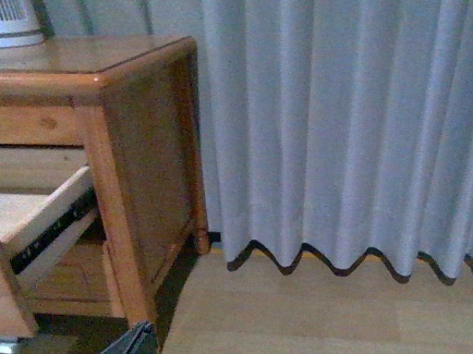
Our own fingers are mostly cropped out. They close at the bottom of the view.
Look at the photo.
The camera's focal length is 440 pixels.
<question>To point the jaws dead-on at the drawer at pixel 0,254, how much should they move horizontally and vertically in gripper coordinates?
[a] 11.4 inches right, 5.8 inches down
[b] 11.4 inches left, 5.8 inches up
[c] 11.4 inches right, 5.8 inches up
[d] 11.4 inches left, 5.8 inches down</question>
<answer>[d]</answer>
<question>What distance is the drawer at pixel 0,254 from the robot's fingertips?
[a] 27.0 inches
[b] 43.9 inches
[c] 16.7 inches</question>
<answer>[c]</answer>
